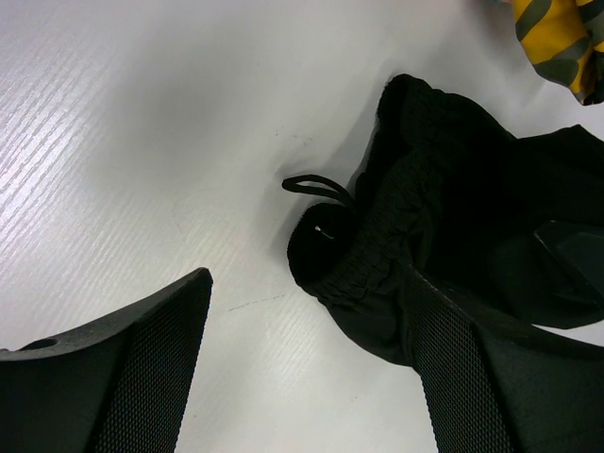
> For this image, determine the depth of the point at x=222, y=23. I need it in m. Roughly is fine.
0.21 m.
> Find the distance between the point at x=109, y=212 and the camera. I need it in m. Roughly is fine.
0.21 m.
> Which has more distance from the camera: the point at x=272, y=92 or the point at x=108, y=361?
The point at x=272, y=92.
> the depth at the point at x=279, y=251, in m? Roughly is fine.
0.27 m.
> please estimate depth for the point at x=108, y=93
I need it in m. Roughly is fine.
0.20 m.
